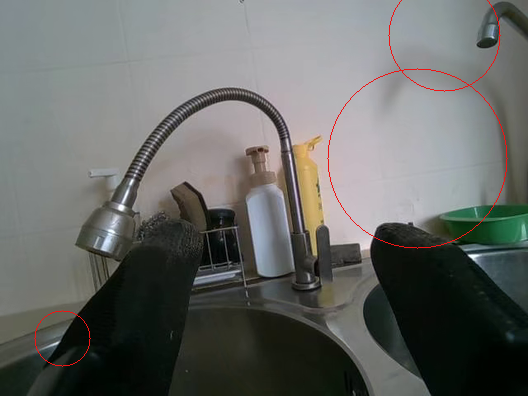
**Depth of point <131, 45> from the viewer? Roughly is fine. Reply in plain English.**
In camera coordinates, point <131, 45> has a depth of 0.51 m.

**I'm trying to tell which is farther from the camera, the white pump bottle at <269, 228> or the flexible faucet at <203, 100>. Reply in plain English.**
Between the white pump bottle at <269, 228> and the flexible faucet at <203, 100>, the object deeper in the scene is the white pump bottle.

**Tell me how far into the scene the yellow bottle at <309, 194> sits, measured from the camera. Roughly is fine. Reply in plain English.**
The yellow bottle at <309, 194> has a depth from the camera of 0.50 m.

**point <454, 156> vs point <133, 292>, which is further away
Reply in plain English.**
Checking point <454, 156> against point <133, 292>, the farther from the camera turns out to be point <454, 156>.

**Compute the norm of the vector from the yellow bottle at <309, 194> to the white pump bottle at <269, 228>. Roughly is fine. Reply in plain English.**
The real-world distance between the yellow bottle at <309, 194> and the white pump bottle at <269, 228> is approximately 0.08 m.

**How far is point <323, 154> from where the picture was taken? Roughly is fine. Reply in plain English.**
Along the camera's viewing axis, point <323, 154> is 0.55 m out.

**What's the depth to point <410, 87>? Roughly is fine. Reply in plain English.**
Looking through the camera, point <410, 87> is about 0.57 m away.

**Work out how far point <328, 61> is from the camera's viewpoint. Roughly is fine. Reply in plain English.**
From the viewpoint of this photo, point <328, 61> is 0.55 m away.

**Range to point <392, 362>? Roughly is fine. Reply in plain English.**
The depth of point <392, 362> is 0.25 m.

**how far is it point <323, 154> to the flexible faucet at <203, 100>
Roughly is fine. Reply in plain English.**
The real-world distance between point <323, 154> and the flexible faucet at <203, 100> is approximately 0.25 m.

